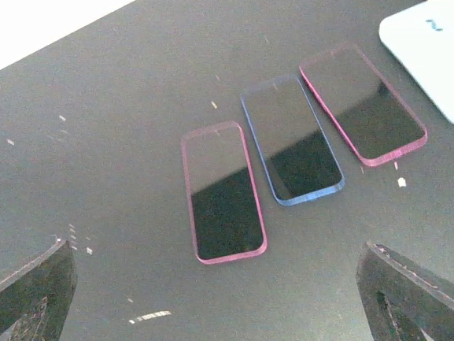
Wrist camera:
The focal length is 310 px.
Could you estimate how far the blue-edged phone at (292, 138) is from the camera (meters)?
0.334 meters
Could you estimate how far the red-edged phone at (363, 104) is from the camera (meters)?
0.333 meters
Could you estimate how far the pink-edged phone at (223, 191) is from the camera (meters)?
0.333 meters
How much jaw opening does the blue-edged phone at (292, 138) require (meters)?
0.073 meters
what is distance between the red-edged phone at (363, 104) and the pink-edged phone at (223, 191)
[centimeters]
17.9 centimeters
